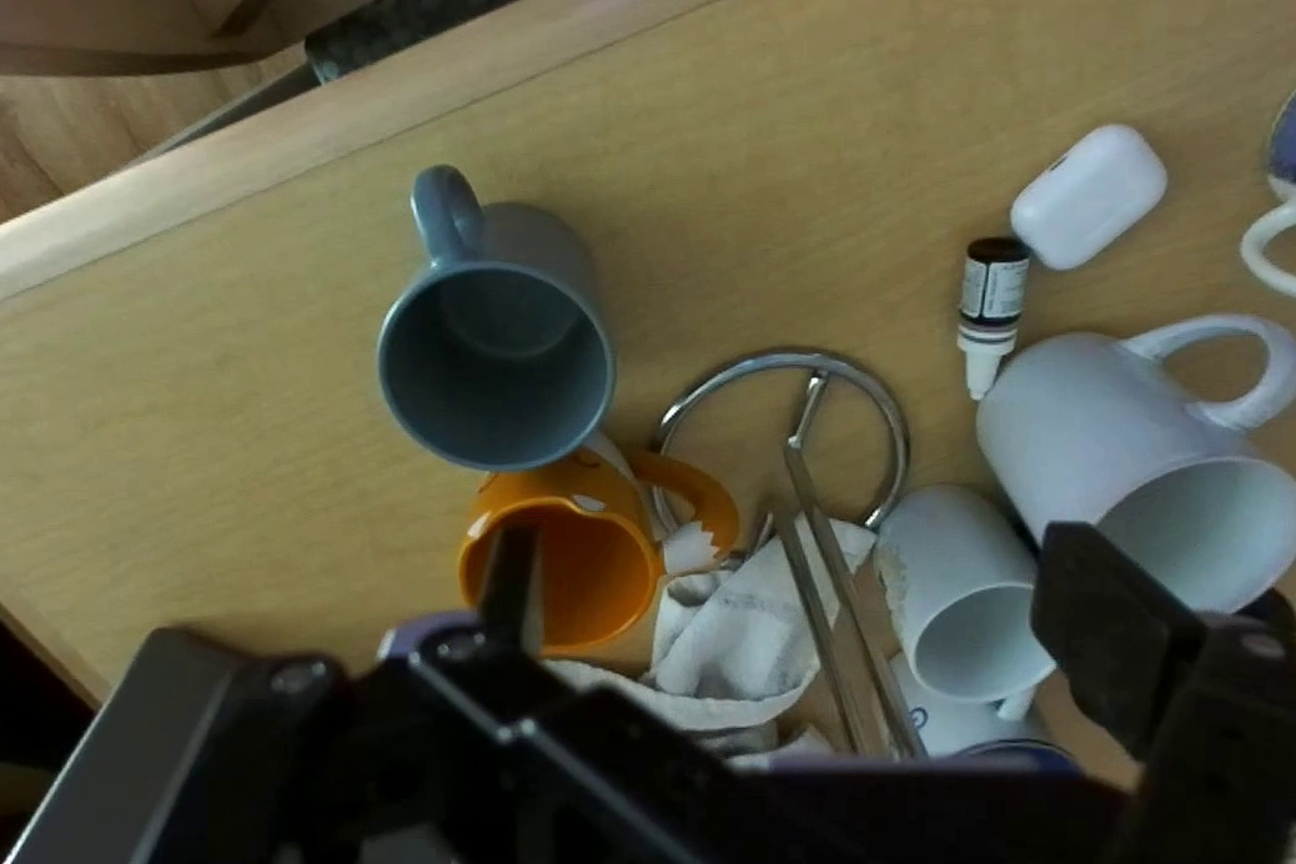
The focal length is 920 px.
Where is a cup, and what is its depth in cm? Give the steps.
Pixel: (498, 370)
Endpoints: (473, 467), (531, 207)
Size in pixels = sqrt((531 - 473)**2 + (467 - 207)**2) = 266 px
True size ~ 11.2 cm
Distance from the camera = focal length * true size / size in pixels = 920 * 11.2 / 266 = 38.7 cm
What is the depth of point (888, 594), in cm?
47.3
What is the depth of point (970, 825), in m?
0.088
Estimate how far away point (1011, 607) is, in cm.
46.6
